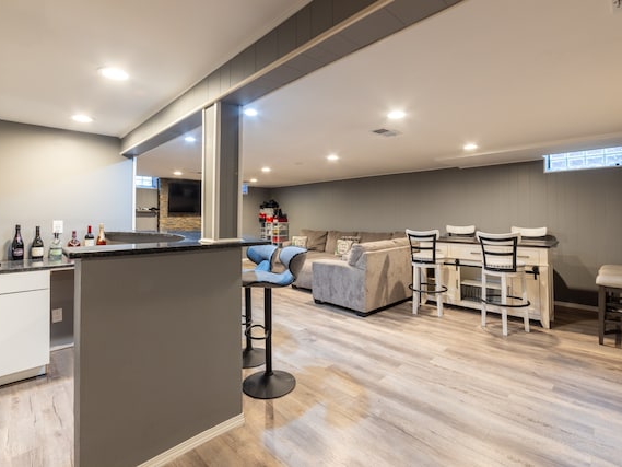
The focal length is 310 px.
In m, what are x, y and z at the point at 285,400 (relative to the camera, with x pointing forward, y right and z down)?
(2.19, -0.18, 1.17)

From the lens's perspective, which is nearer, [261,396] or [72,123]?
[261,396]

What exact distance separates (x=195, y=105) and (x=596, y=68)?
2617mm

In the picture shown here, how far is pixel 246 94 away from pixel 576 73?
215 cm

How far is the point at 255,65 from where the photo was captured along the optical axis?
5.46ft

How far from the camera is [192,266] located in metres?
1.73

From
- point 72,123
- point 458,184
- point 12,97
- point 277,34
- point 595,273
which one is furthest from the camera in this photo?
point 458,184

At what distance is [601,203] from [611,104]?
2263 mm

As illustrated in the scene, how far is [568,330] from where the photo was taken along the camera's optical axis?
146 inches

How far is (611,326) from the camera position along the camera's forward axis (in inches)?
153

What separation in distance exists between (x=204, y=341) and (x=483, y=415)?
6.02 ft

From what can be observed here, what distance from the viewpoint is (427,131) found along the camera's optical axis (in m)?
3.46

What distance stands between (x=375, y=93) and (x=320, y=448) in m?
2.39

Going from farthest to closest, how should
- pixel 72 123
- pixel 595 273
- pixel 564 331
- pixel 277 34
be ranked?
pixel 595 273, pixel 564 331, pixel 72 123, pixel 277 34

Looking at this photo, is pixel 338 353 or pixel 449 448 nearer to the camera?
pixel 449 448

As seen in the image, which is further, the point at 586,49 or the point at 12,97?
the point at 12,97

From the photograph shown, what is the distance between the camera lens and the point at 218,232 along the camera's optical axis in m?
1.90

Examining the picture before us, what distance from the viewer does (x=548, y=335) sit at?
3.57m

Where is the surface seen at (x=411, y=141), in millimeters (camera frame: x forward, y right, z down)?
(3889, 1221, -1122)

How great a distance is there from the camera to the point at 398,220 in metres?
6.48

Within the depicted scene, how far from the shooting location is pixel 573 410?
2.15 metres

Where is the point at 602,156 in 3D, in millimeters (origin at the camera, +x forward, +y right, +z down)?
(4346, 3879, -1019)

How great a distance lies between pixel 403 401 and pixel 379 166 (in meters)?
4.30
